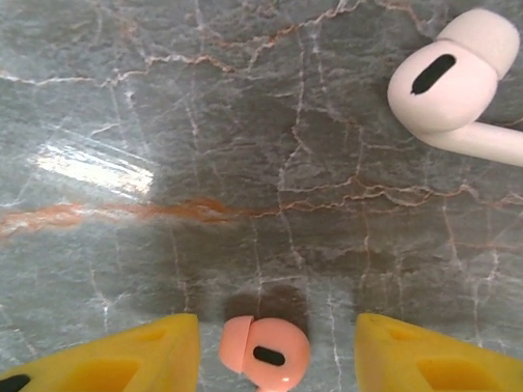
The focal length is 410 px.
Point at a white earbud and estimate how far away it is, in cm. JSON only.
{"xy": [441, 89], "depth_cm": 6.2}
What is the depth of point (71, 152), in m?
0.084
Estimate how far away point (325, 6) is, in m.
0.070
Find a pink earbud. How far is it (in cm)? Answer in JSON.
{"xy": [268, 348], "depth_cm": 9.3}
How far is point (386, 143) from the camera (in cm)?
8.0
